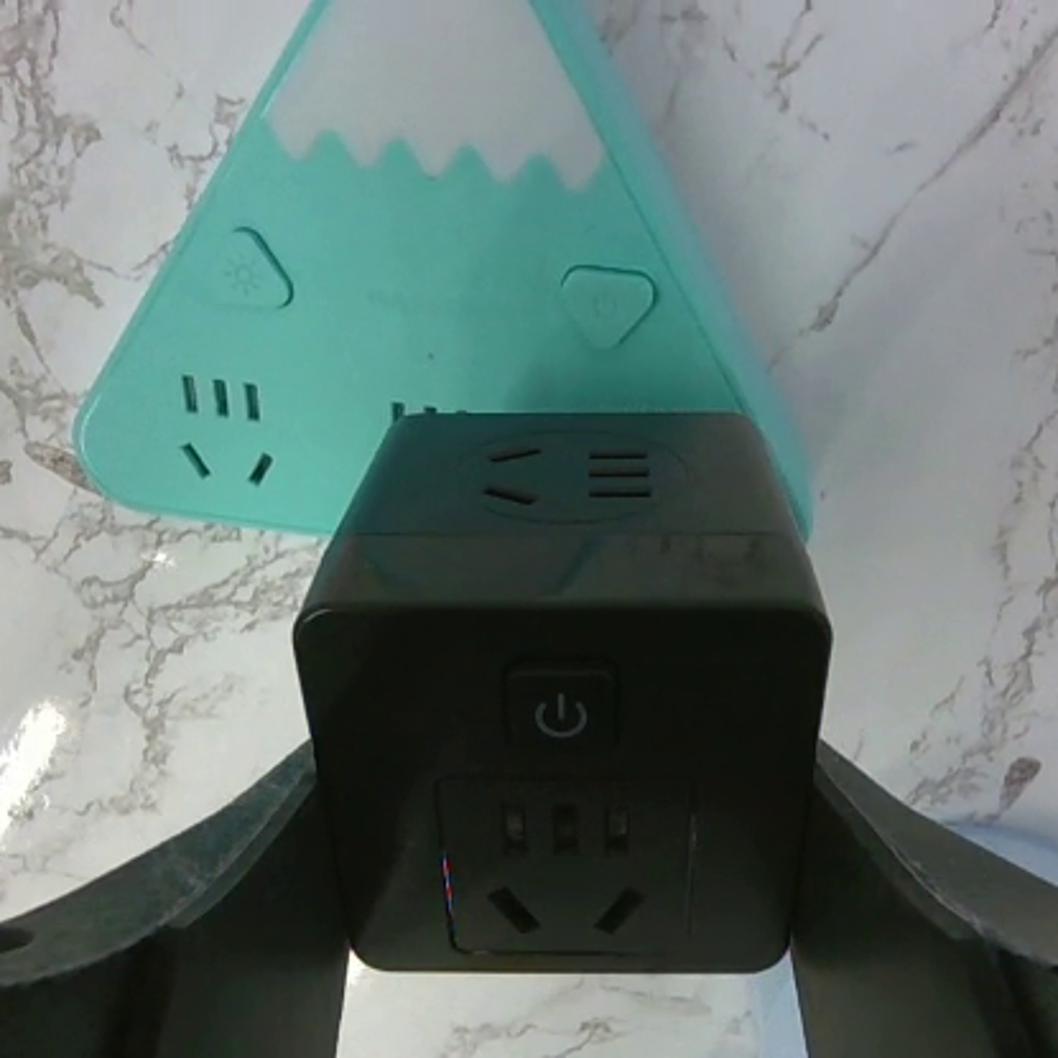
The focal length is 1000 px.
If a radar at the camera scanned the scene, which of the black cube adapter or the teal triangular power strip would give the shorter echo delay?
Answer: the black cube adapter
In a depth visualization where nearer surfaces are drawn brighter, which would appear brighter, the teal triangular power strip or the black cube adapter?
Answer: the black cube adapter
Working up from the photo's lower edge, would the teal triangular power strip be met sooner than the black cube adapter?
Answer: no
